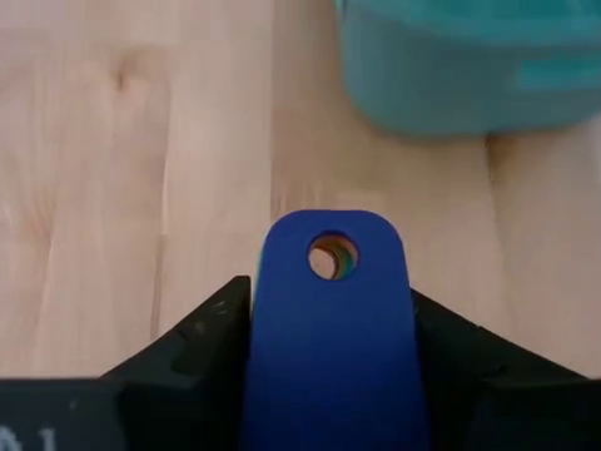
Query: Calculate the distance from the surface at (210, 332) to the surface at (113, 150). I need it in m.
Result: 0.137 meters
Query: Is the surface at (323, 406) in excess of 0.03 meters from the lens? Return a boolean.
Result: true
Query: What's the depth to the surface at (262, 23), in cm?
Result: 19.9 centimeters
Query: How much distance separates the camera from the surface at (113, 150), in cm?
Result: 17.8 centimeters
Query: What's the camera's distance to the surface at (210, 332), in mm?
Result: 72 millimeters
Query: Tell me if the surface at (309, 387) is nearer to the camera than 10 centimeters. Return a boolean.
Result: true
